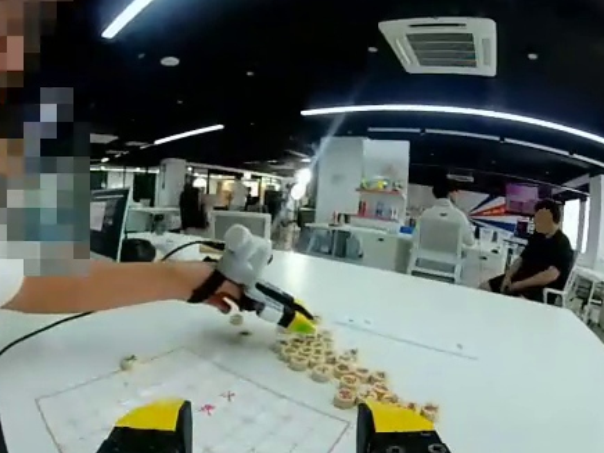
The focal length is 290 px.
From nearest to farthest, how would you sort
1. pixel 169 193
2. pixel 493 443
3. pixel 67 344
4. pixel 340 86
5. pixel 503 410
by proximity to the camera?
pixel 493 443
pixel 503 410
pixel 67 344
pixel 340 86
pixel 169 193

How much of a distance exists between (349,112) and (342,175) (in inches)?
46.53

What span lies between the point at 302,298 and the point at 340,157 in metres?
4.94

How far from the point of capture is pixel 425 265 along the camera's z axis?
2.52 m

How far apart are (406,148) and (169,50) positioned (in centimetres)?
343.9

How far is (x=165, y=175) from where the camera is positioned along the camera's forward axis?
16.610 feet

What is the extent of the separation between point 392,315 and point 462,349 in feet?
0.65

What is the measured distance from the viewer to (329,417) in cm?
27.2

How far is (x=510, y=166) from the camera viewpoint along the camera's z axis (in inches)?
185.33

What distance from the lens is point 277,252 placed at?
1311mm

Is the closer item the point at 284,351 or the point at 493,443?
the point at 493,443

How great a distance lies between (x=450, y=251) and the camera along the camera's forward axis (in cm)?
237.2

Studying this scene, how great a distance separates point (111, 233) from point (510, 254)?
5.12 metres

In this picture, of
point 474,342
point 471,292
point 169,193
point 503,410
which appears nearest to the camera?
point 503,410

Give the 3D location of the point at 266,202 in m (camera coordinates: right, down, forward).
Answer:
(-0.622, -0.425, 5.164)

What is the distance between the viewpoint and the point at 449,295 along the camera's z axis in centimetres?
81.8

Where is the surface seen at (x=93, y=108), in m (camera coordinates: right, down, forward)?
(-3.296, -2.097, 3.604)

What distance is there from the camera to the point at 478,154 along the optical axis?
4960 mm

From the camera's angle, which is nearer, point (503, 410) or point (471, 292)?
point (503, 410)

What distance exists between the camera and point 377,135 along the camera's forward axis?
538.3 centimetres

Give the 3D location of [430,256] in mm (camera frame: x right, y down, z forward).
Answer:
(1172, 245, 2471)

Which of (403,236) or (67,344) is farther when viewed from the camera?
(403,236)

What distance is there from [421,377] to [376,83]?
359.4 cm
